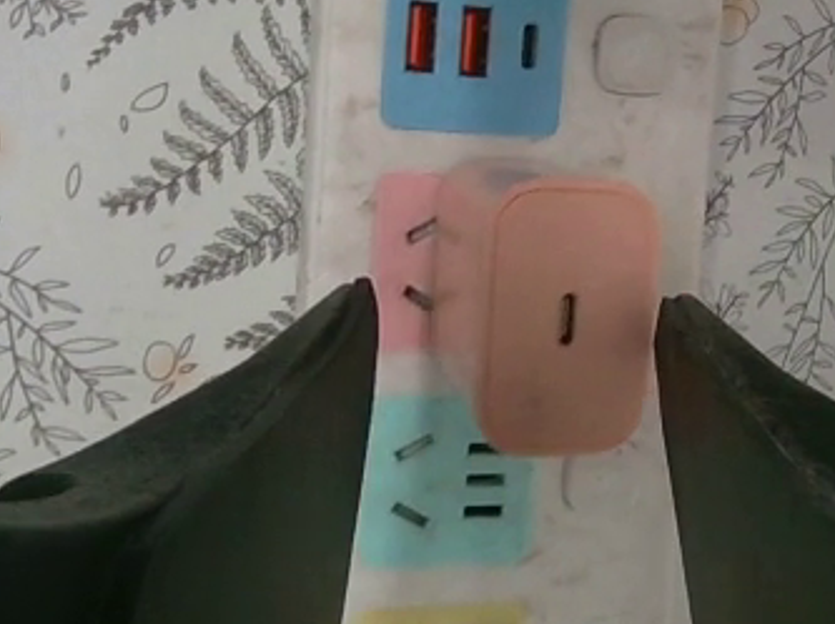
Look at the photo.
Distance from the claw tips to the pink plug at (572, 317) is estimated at 1 centimeter.
